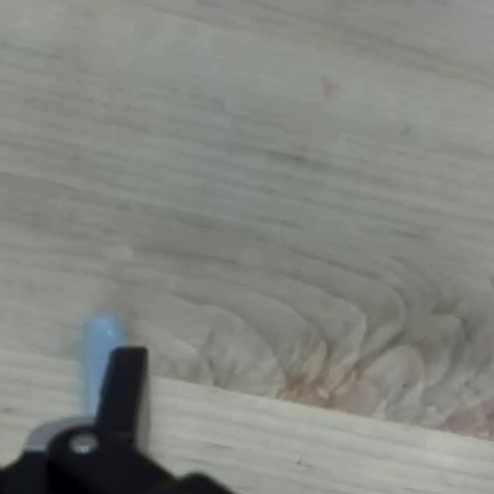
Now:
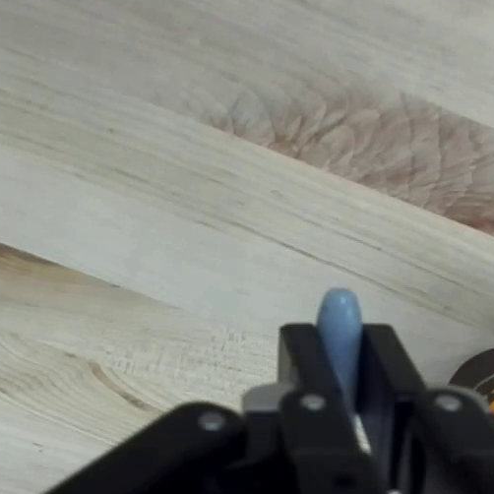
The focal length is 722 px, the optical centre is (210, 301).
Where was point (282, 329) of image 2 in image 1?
moved
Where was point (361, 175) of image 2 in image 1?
[443, 418]
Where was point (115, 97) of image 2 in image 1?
[3, 359]
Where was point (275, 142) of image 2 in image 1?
[287, 387]
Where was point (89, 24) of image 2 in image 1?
out of view
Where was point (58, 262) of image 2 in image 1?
out of view
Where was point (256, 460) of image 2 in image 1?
on the gripper
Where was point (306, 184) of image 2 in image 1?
[350, 444]
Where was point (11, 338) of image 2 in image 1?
out of view
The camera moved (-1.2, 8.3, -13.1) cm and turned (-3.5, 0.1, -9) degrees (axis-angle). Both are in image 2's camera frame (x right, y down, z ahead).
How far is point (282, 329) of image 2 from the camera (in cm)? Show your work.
Same point in image 1: it moved, so can't triangulate
Estimated depth ≈ 16.8 cm
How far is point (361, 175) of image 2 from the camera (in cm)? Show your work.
Same point in image 1: (443, 418)
Lens distortion: small
Corrected for the turn = (443, 418) rotated by (3.5, -0.1, 9) degrees = (422, 408)
Parallax in y = 408 - 175 = 233 px
Pixels from centre = 408 - 301 = 107 px
Depth = (focal length * move down - pixels from centre * move ahead) / parallax = (722 * 8.3 - 107 * (-13.1)) / 233 = (5992.6 - (-1401.7)) / 233 = 7394.3 / 233 = 31.7 cm
